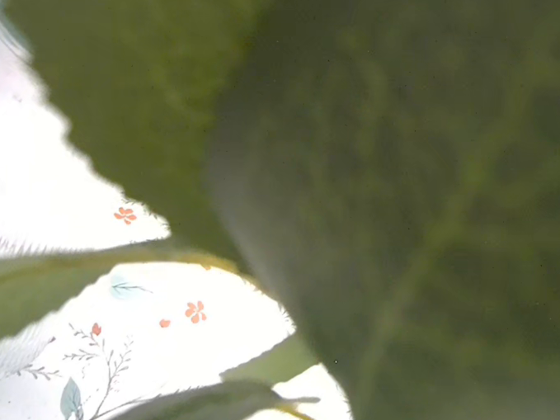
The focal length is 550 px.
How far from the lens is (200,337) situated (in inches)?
15.51

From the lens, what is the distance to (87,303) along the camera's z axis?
14.58 inches

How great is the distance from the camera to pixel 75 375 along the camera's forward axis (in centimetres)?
34.4

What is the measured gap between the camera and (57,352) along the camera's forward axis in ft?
1.135

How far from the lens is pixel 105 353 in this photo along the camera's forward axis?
0.359 m

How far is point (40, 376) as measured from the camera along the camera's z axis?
0.335 metres
